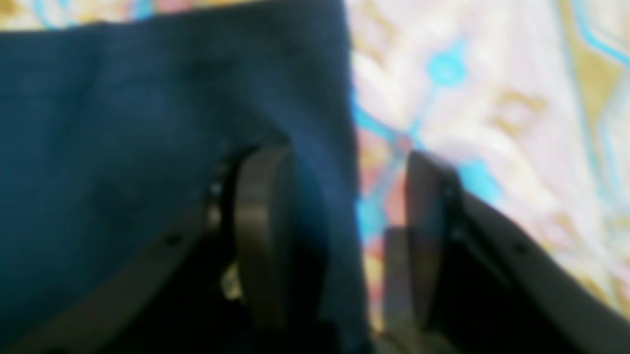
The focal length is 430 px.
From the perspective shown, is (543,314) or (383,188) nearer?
(543,314)

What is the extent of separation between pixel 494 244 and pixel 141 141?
8.8 centimetres

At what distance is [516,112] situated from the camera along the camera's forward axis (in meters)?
0.110

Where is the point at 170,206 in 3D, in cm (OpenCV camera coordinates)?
(-3.6, 0.8, 11.1)

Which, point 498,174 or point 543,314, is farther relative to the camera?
point 498,174

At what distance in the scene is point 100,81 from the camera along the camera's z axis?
11.4 centimetres

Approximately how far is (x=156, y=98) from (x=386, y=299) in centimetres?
7.9

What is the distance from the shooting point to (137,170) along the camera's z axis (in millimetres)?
112

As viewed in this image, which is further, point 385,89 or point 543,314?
point 385,89

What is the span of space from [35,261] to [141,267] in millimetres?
56

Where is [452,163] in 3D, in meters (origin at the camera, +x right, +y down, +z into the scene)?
(0.037, -0.003, 0.112)

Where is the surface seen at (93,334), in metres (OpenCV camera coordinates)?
(-0.031, 0.022, 0.061)

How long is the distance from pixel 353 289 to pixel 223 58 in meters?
0.067

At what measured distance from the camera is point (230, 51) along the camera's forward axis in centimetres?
11.3

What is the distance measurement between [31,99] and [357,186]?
8.6 centimetres

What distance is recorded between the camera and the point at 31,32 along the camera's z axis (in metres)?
0.124

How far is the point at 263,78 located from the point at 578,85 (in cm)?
8.1

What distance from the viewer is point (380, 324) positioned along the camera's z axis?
0.109 meters

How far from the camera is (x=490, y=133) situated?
11.1 cm

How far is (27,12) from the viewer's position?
127 millimetres

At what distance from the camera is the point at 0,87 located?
11.5cm
